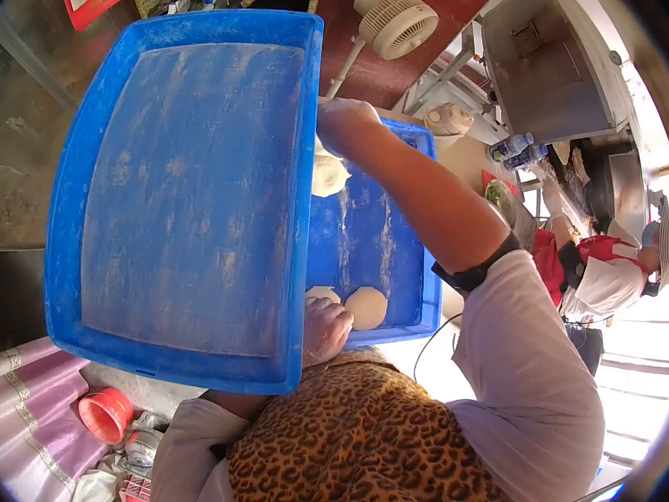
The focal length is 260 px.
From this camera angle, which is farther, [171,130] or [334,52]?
[334,52]

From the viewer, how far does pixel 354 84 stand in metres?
1.196

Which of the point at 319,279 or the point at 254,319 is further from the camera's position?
the point at 319,279

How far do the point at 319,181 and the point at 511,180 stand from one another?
33.57 inches

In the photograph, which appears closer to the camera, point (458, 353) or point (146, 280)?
point (146, 280)

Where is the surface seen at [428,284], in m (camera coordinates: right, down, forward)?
(0.210, 0.075, 0.543)

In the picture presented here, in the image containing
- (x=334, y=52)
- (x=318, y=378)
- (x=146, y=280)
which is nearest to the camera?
(x=146, y=280)

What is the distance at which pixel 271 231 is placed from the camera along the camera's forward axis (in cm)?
27.7

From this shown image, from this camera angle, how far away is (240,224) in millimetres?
269

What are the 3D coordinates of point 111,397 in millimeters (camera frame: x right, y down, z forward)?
(-1151, 800, 793)

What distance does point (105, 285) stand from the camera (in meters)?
0.219

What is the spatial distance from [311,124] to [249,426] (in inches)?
15.19

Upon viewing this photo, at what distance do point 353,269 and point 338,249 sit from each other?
0.052 meters

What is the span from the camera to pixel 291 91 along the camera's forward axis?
0.968 feet

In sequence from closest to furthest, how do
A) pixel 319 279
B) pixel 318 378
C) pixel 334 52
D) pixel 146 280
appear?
pixel 146 280
pixel 318 378
pixel 319 279
pixel 334 52

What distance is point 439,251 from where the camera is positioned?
28.8 centimetres

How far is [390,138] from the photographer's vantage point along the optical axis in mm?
281

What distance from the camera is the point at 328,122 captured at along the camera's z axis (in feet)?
1.038

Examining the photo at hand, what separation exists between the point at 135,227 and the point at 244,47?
0.994 feet

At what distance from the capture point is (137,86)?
0.233 meters

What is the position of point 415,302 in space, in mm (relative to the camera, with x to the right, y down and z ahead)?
(184, 117, 557)

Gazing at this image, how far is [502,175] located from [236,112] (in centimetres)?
97.7

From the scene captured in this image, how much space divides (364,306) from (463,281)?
273 mm
